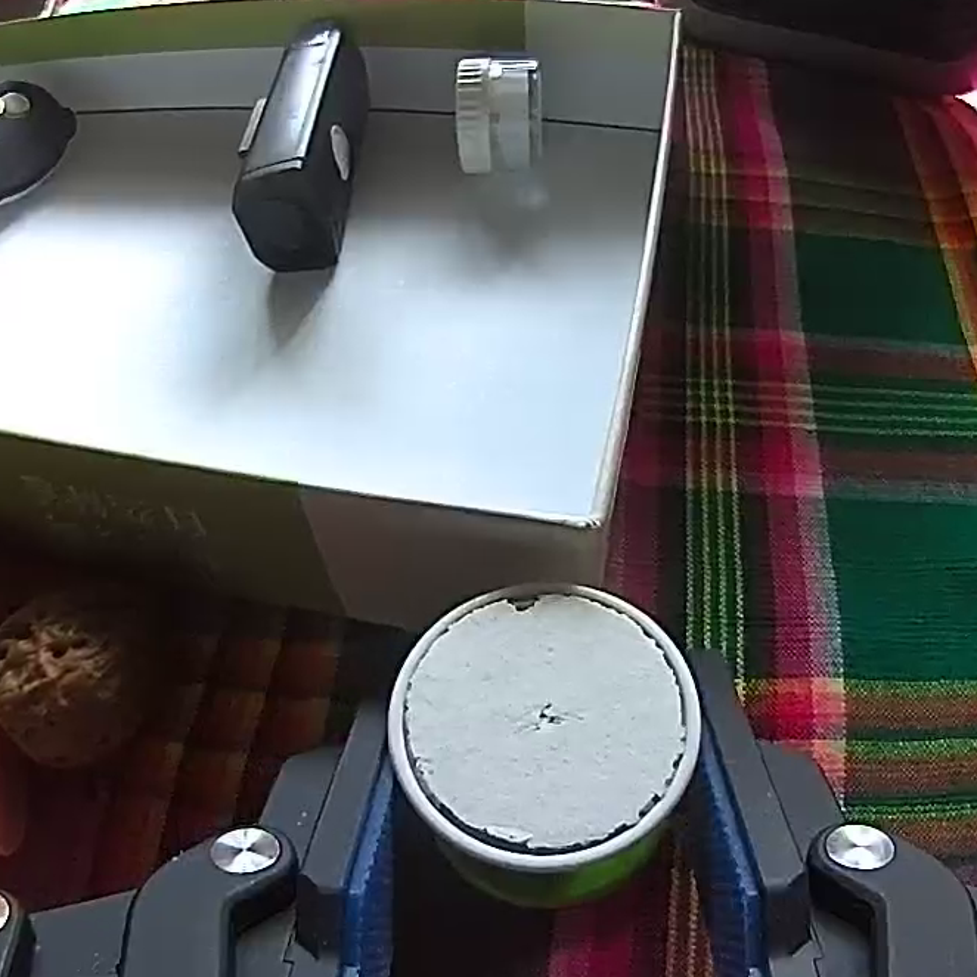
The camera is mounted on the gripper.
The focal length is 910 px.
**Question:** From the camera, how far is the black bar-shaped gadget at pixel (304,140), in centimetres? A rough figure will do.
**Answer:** The camera is 17 centimetres from the black bar-shaped gadget at pixel (304,140).

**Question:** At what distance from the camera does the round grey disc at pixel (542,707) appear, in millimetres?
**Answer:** About 97 millimetres.

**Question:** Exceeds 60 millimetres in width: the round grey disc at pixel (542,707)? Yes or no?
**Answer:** no

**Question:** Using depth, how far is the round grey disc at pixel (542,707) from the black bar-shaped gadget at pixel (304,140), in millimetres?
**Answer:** Around 128 millimetres, point to point.

